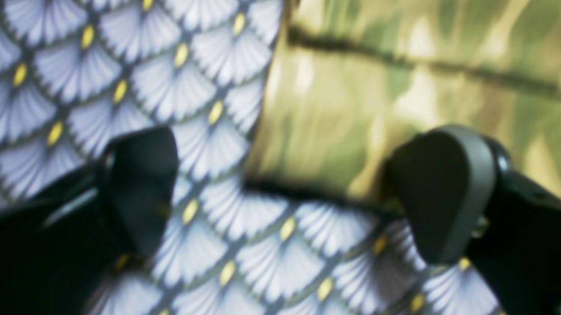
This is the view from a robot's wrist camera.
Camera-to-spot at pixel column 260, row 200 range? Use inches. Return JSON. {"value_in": 4.9}
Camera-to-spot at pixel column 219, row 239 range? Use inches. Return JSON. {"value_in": 4.7}
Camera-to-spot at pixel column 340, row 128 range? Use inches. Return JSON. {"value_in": 4.7}
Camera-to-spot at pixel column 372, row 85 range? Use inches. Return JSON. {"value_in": 5.1}
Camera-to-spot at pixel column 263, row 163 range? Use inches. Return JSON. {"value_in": 4.6}
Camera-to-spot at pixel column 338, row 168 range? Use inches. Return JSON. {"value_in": 4.7}
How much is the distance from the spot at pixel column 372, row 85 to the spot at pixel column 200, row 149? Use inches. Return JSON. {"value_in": 3.0}
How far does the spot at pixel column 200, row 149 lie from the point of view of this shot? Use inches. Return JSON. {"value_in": 5.0}
